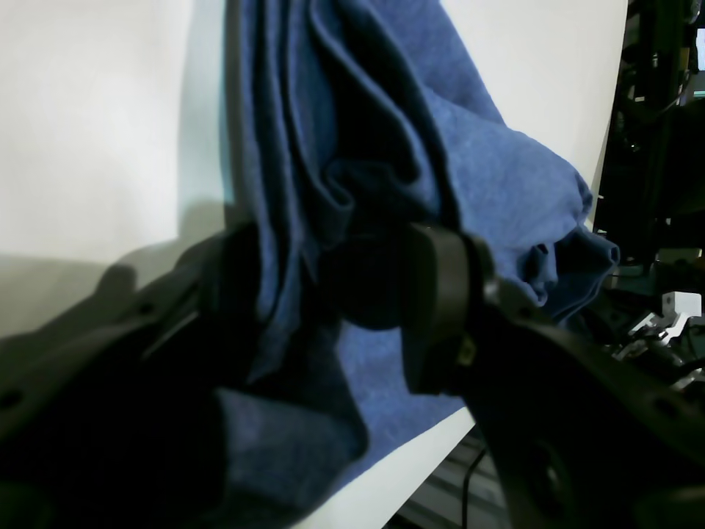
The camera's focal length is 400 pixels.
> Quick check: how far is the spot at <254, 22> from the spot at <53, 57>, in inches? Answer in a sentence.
The spot at <53, 57> lies at a distance from the spot at <254, 22> of about 2.2 inches.
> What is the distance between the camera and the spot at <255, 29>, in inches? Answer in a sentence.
The depth at the spot at <255, 29> is 4.6 inches.
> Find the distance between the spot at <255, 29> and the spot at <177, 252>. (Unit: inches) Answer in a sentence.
The real-world distance between the spot at <255, 29> and the spot at <177, 252> is approximately 2.7 inches.
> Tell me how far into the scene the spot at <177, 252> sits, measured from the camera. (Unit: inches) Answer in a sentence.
In this image, the depth of the spot at <177, 252> is roughly 4.4 inches.
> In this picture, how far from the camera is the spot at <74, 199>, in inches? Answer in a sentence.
The spot at <74, 199> appears at a camera distance of 3.6 inches.
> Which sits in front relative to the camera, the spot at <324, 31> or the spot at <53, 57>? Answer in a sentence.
Comparing the spot at <324, 31> with the spot at <53, 57>, the nearer to the camera is the spot at <53, 57>.
